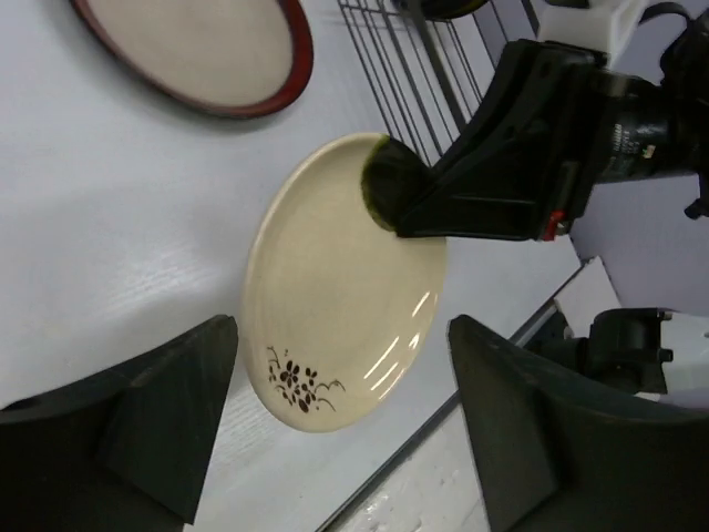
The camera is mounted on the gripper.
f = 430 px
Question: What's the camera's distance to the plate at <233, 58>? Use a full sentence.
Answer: The plate at <233, 58> sits 37 centimetres from the camera.

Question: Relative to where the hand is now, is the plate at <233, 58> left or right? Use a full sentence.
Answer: The plate at <233, 58> lies to the gripper's left.

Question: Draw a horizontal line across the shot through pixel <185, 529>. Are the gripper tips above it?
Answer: Yes.

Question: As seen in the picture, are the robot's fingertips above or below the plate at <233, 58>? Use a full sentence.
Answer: In the picture, the robot's fingertips are below the plate at <233, 58>.

